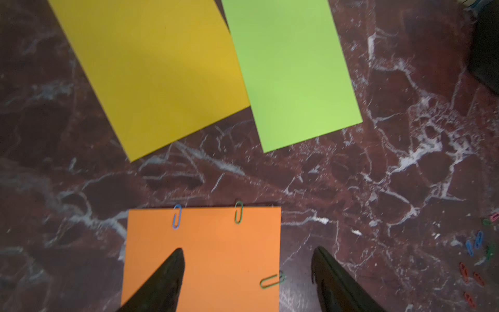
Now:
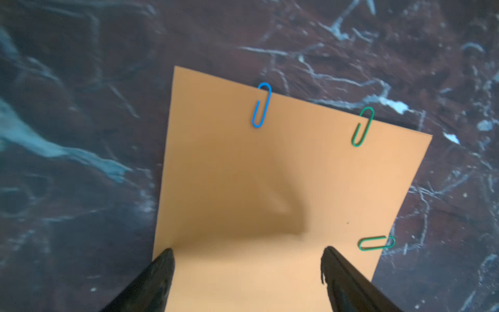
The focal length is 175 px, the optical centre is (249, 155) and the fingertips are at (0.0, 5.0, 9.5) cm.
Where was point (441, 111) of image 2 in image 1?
[346, 219]
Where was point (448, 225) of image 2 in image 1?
[372, 286]
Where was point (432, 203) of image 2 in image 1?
[356, 272]
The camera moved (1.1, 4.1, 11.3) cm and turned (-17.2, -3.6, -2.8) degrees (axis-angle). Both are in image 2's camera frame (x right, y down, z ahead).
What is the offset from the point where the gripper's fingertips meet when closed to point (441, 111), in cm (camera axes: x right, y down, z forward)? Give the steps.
In image 1: (346, 219)
Lens distortion: small
Without the rotation = (346, 219) rotated by (17.2, 3.6, 2.8) degrees = (352, 170)
Parallax in x = 352 - 441 = -89 px
Pixels from centre = 352 - 249 = 103 px
Depth = (focal length * move right - pixels from centre * move ahead) / parallax = (175 * 1.1 - 103 * 11.3) / (-89) = (192.5 - 1163.9) / (-89) = -971.4 / (-89) = 10.9 cm
Right of the camera = (x - centre x) * depth / focal length = (441 - 249) * 10.9 / 175 = 12.0 cm
Down from the camera = (y - centre y) * depth / focal length = (111 - 155) * 10.9 / 175 = -2.7 cm
From the fingertips = (right, down, depth) - fingertips = (12.0, -2.7, 10.9) - (0.0, 5.0, 9.5) = (12.0, -7.7, 1.4) cm
Between the fingers? no
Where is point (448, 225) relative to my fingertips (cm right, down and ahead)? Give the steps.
In image 1: (372, 286)
Lens distortion: small
Without the rotation = (372, 286) rotated by (17.2, 3.6, 2.8) degrees = (363, 226)
Parallax in x = 363 - 448 = -85 px
Pixels from centre = 363 - 249 = 114 px
Depth = (focal length * move right - pixels from centre * move ahead) / parallax = (175 * 1.1 - 114 * 11.3) / (-85) = (192.5 - 1288.2) / (-85) = -1095.7 / (-85) = 12.9 cm
Right of the camera: about 14.8 cm
Down from the camera: about 4.9 cm
From the fingertips = (right, down, depth) - fingertips = (14.8, 4.9, 12.9) - (0.0, 5.0, 9.5) = (14.8, -0.1, 3.4) cm
Between the fingers? no
